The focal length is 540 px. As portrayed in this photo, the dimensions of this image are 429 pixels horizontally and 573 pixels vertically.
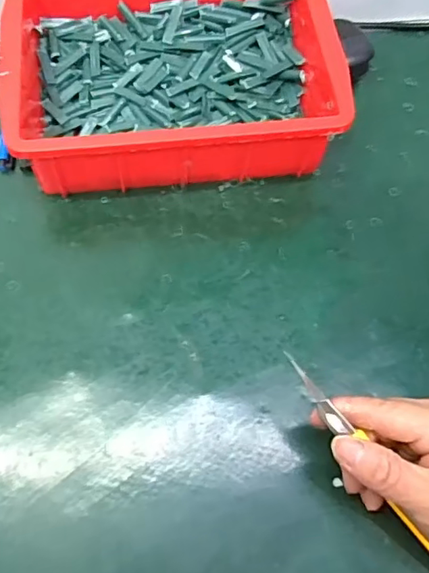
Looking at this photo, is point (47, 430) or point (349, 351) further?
point (349, 351)

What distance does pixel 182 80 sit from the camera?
439mm

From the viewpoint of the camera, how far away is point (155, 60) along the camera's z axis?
0.440 metres

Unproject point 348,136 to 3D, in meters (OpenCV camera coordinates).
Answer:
(0.114, -0.128, 0.457)

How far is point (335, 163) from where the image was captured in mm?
447

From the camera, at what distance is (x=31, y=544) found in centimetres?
32.2

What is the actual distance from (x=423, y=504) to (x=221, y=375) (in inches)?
5.60

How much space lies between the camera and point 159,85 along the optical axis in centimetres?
43.4

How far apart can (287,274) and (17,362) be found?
0.664 feet

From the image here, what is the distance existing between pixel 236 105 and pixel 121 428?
0.268 metres

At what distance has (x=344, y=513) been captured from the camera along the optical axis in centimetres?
34.3

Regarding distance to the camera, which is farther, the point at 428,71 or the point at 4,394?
the point at 428,71

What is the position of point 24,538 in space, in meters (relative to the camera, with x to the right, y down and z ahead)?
(-0.114, 0.150, 0.324)

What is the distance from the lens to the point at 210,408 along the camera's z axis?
0.362 m

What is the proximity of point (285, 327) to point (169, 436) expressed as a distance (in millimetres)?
110

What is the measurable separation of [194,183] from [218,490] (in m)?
0.228

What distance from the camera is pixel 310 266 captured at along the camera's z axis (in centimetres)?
40.7

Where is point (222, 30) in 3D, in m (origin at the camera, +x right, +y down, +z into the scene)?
(0.007, -0.222, 0.455)

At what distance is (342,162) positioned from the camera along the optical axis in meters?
0.447

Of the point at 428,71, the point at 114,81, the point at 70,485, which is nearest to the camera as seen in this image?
the point at 70,485

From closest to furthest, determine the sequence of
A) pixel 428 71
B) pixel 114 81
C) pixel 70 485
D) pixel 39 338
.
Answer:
1. pixel 70 485
2. pixel 39 338
3. pixel 114 81
4. pixel 428 71

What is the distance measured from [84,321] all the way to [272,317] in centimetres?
13.4

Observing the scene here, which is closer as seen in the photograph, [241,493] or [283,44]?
[241,493]
